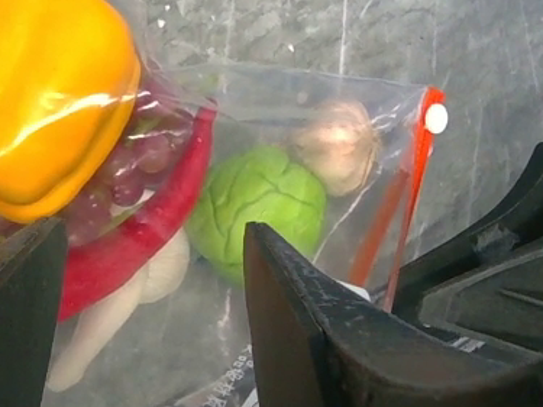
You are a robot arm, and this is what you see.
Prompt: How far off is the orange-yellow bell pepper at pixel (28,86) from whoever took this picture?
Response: Roughly 19.0 centimetres.

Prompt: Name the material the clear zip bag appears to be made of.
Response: Transparent plastic

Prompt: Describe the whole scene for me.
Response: A clear zip bag with an orange-red edge and a white slider lies on a scuffed grey surface, with a round green leafy vegetable and a brownish onion-like item showing through it. To the left are a yellow bell pepper, purple grapes, a curved red chilli and a pale, mushroom-like item. Dark gripper fingers reach in from the bottom of the view.

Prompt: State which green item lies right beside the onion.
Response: A cabbage-like green vegetable

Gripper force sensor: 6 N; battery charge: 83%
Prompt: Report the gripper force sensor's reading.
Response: The gripper force sensor reads 6 N.

